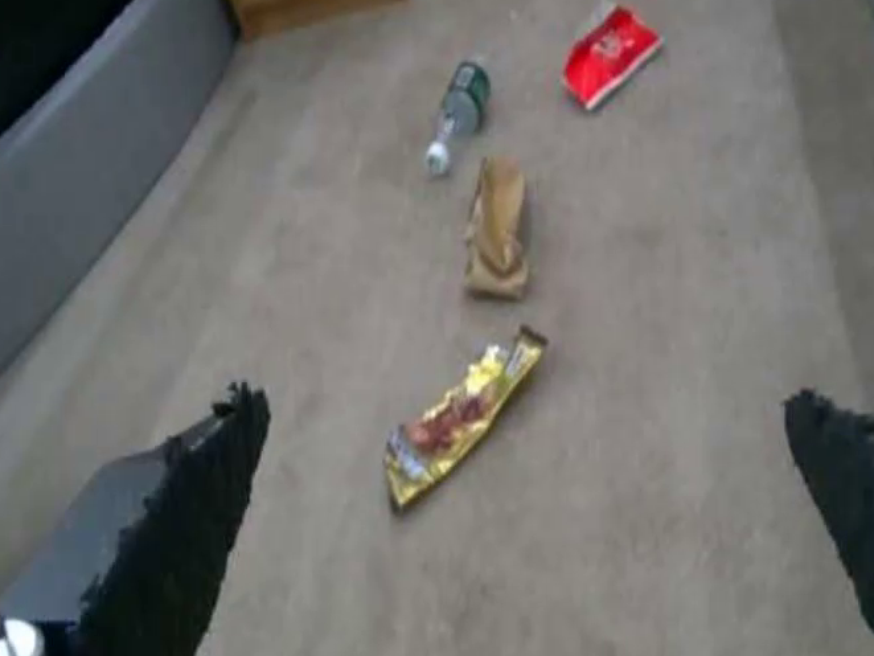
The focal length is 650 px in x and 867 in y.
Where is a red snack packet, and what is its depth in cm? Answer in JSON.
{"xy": [616, 45], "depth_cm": 93.1}
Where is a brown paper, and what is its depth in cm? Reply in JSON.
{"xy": [497, 270], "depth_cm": 73.5}
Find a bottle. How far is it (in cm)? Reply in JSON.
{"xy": [462, 114], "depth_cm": 93.2}
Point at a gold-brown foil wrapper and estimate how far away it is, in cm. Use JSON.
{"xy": [426, 449], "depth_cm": 64.1}
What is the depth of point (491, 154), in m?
0.926
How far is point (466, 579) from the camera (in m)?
0.564
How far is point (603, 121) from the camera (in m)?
0.893
